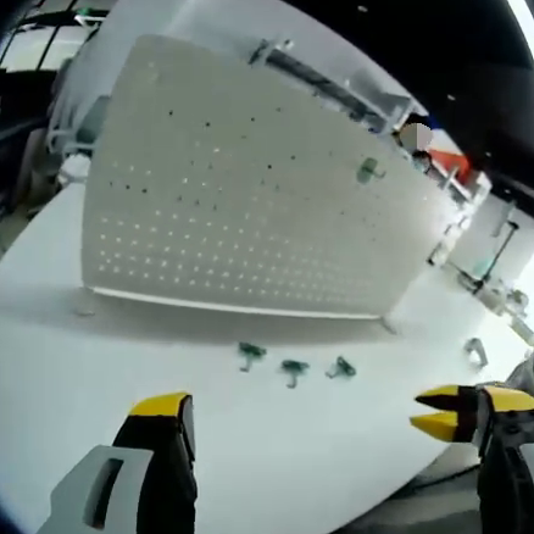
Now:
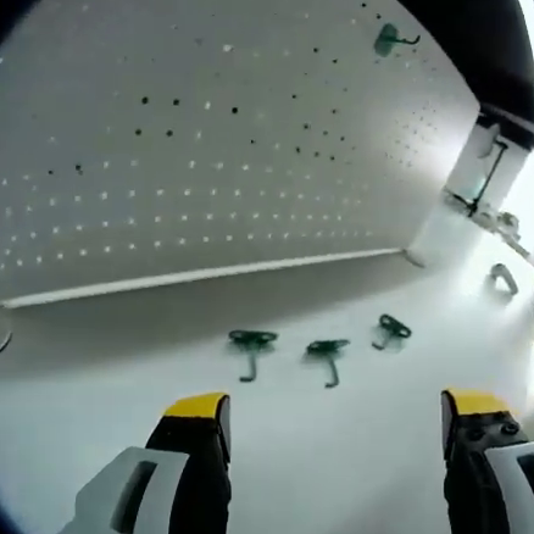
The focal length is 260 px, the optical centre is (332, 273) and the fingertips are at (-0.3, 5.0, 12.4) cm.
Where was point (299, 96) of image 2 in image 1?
[308, 199]
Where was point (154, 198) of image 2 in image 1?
[201, 243]
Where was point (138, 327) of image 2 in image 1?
[181, 325]
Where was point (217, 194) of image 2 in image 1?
[238, 248]
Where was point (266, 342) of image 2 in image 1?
[259, 354]
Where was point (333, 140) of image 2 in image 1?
[324, 233]
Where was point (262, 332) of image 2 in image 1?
[258, 347]
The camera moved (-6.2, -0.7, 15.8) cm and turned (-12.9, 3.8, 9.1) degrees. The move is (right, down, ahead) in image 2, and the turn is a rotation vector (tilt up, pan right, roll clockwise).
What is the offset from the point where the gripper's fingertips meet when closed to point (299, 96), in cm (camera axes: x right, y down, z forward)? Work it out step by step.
Match in image 1: (308, 199)
Lens distortion: too large to triangulate
Depth by eye ~ 19.7 cm
Right of the camera ~ -3.1 cm
Down from the camera ~ -16.3 cm
Offset = (right, down, depth) - fingertips = (-3.1, -16.3, 19.7) - (-0.3, 5.0, 12.4) = (-2.8, -21.3, 7.3) cm
Between the fingers? no
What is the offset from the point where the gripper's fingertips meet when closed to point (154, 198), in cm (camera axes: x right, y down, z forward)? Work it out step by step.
Match in image 1: (201, 243)
Lens distortion: too large to triangulate
Depth by eye ~ 17.3 cm
Right of the camera ~ -14.9 cm
Down from the camera ~ -6.3 cm
Offset = (right, down, depth) - fingertips = (-14.9, -6.3, 17.3) - (-0.3, 5.0, 12.4) = (-14.6, -11.3, 4.9) cm
Between the fingers? no
